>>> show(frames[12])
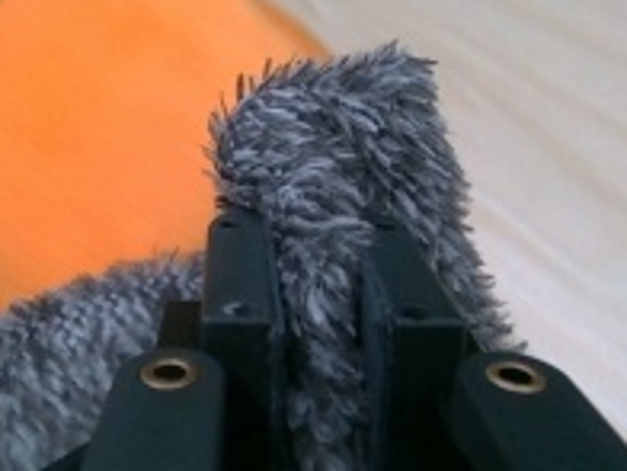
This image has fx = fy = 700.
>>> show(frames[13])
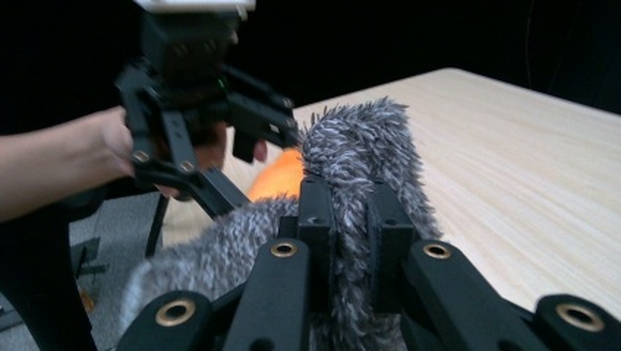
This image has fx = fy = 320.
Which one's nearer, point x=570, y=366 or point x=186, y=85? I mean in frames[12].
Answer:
Point x=186, y=85 sits closer.
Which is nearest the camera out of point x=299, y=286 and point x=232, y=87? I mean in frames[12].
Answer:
Going with point x=299, y=286.
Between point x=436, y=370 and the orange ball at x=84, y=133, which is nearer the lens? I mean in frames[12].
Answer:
Looks like point x=436, y=370.
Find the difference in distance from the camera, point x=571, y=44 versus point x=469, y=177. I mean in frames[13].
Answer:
About 869 mm.
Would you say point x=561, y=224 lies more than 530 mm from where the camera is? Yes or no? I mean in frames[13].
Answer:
no
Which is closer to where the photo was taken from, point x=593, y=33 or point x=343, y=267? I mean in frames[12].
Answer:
The nearer one is point x=343, y=267.
